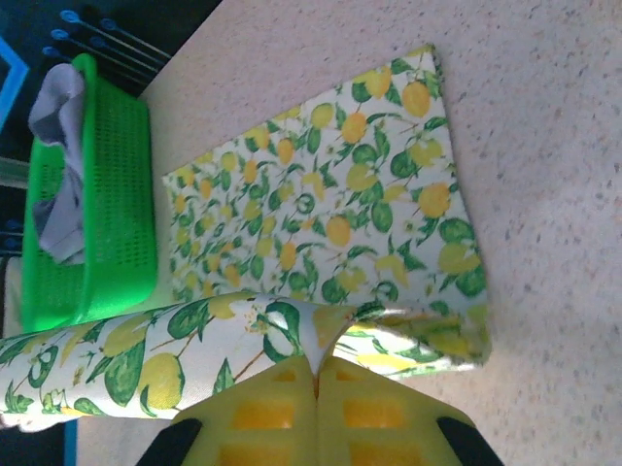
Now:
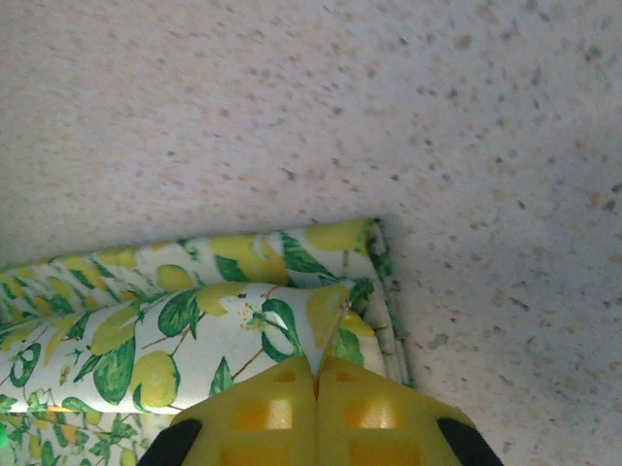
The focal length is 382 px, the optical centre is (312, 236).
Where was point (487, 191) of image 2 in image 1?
[484, 26]
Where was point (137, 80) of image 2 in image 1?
[312, 28]
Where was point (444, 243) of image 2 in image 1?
[466, 52]
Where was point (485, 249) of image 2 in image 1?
[483, 49]
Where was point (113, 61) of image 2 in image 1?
[297, 23]
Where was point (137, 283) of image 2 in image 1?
[292, 128]
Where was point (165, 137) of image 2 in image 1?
[324, 51]
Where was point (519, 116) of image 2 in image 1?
out of view
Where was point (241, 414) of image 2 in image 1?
on the gripper
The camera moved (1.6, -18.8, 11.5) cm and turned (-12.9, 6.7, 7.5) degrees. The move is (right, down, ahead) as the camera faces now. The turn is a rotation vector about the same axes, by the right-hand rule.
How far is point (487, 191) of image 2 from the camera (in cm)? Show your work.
In image 1: (484, 26)
Lens distortion: small
With the camera's turn undone = (484, 26) rotated by (12.9, -6.7, -7.5) degrees = (419, -113)
Parallax in y = -113 - 191 = -304 px
Pixels from centre = -113 - 236 = -349 px
Depth = (focal length × move down - pixels from centre × move ahead) / parallax = (382 × (-18.8) - (-349) × 11.5) / (-304) = (-7181.6 - (-4013.5)) / (-304) = -3168.1 / (-304) = 10.4 cm
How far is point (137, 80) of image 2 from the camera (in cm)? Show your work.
In image 1: (312, 28)
Lens distortion: small
With the camera's turn undone = (312, 28) rotated by (12.9, -6.7, -7.5) degrees = (224, -100)
Parallax in y = -100 - 80 = -180 px
Pixels from centre = -100 - 236 = -336 px
Depth = (focal length × move down - pixels from centre × move ahead) / parallax = (382 × (-18.8) - (-336) × 11.5) / (-180) = (-7181.6 - (-3864)) / (-180) = -3317.6 / (-180) = 18.4 cm
